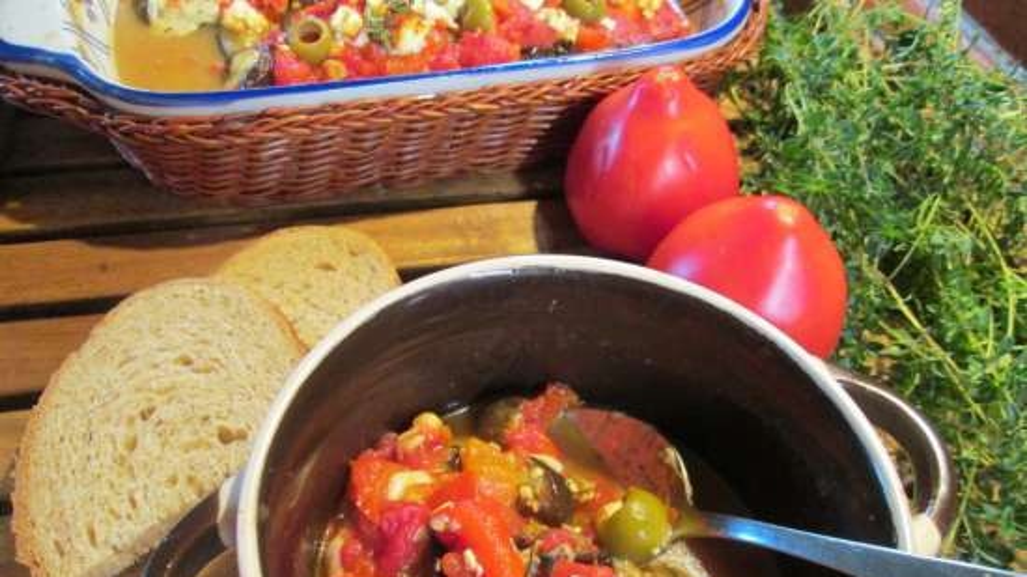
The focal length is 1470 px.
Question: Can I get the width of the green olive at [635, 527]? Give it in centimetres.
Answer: ~2.0 cm

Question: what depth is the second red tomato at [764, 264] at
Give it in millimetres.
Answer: ~506 mm

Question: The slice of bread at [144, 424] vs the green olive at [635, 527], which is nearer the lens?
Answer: the green olive

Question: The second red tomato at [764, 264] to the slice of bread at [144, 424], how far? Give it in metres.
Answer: ~0.218 m

